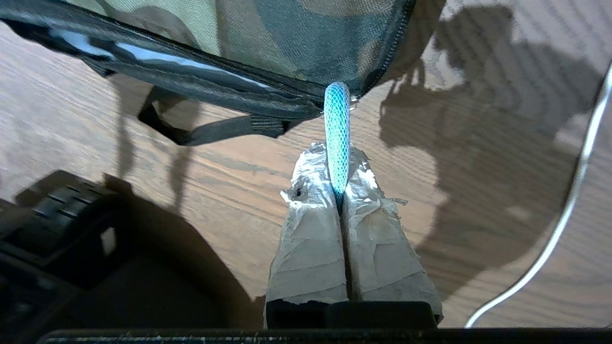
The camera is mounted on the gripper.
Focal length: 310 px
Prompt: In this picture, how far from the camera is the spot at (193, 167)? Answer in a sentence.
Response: It's 44.2cm away.

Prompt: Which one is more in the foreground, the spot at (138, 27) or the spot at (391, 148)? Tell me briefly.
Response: Looks like the spot at (138, 27).

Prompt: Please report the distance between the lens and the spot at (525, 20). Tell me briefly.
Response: Close to 26.0cm.

